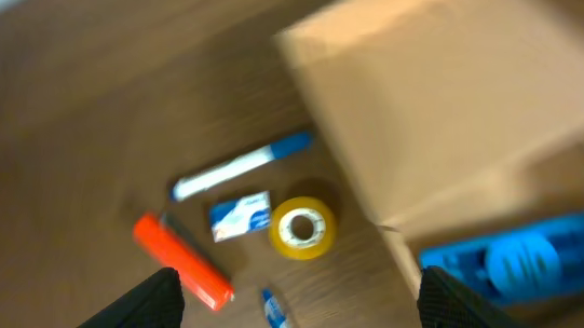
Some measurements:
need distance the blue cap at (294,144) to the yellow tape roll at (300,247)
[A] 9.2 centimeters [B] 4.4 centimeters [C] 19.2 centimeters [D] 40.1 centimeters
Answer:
A
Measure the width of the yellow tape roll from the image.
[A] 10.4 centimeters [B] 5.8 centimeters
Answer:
B
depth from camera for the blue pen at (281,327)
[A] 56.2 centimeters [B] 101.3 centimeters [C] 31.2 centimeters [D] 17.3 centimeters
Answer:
C
